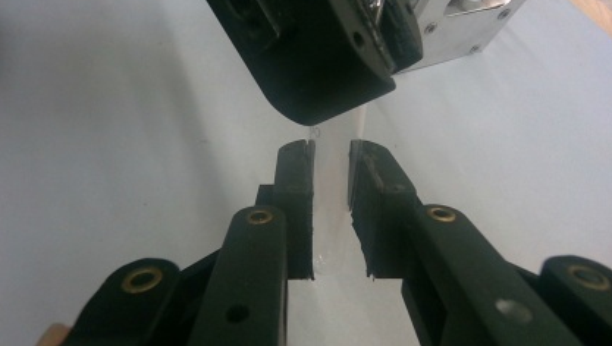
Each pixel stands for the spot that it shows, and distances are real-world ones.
### How far from pixel 465,176 is pixel 151,249? Tell me briefly.
Straight line: 17.9 cm.

### What's the range from the camera to pixel 242,299? Tell me briefly.
5.1 cm or so.

### Work out which of pixel 386,220 and pixel 467,304 is closer to the camera. Tell me briefly.
Going with pixel 467,304.

### Say which is more distant from the camera: pixel 279,87 or pixel 122,28. Tell me briefly.
Pixel 122,28 is more distant.

### Which is nearer in depth, pixel 151,249 or pixel 465,176? Tell me briefly.
Pixel 151,249 is nearer.

